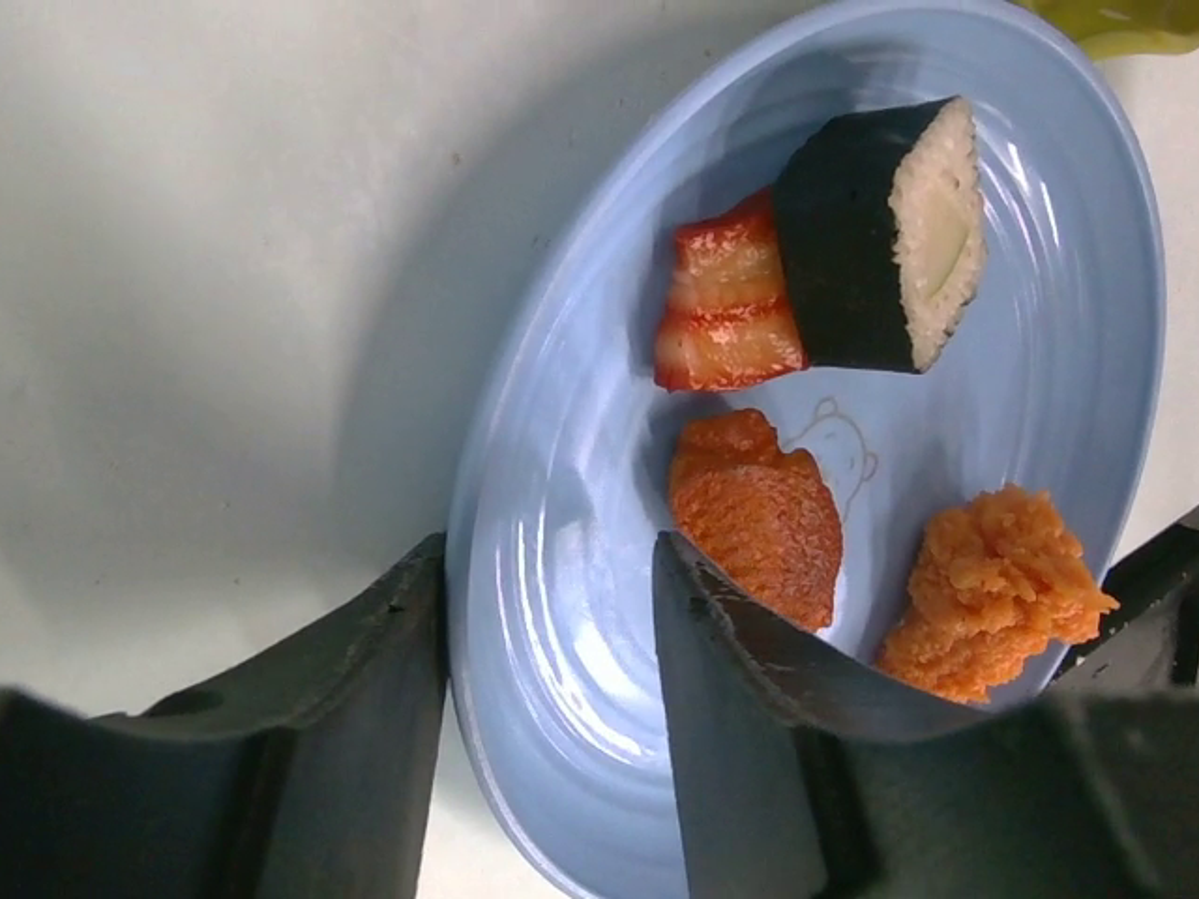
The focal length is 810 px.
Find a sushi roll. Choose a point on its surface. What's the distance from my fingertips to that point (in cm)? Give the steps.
Where the fingertips would meet: at (550, 554), depth ≈ 14.9 cm
Sushi roll: at (875, 188), depth ≈ 12.8 cm
Forward = object depth - fingertip depth = 12.8 - 14.9 = -2.1 cm
Right of the fingertips ≈ 5.2 cm
Down from the fingertips ≈ -6.1 cm
Distance = √(forward² + right² + down²) = √((-2.1)² + 5.2² + (-6.1)²) = 8.3 cm
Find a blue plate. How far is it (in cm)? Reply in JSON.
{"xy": [1029, 411], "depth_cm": 21.3}
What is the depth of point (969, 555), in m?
0.19
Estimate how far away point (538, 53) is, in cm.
13.3
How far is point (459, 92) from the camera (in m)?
0.13
